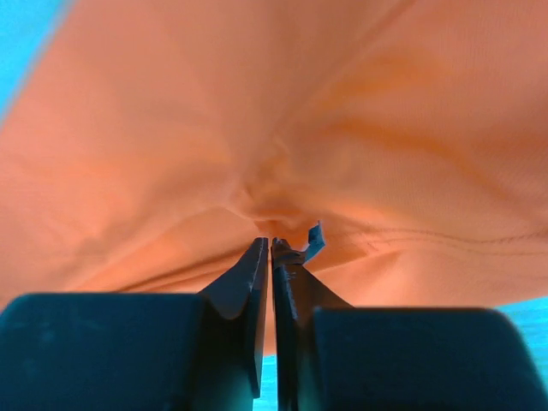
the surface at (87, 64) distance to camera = 16.9 cm
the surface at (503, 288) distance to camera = 18.3 cm
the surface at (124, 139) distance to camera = 19.1 cm
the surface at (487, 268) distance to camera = 17.8 cm
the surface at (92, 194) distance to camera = 22.3 cm
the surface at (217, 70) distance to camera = 15.4 cm
